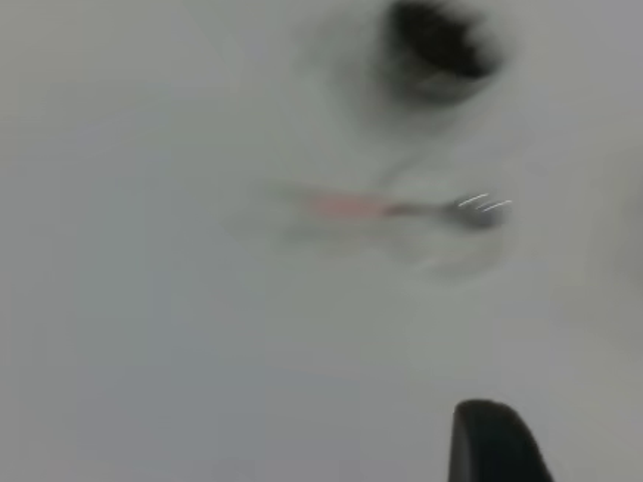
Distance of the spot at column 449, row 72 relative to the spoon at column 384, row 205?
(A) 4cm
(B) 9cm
(B)

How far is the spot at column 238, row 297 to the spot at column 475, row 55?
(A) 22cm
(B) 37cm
(A)

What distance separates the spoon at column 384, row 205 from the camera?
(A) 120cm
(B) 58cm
(B)

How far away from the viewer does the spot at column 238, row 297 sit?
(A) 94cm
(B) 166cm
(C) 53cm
(C)

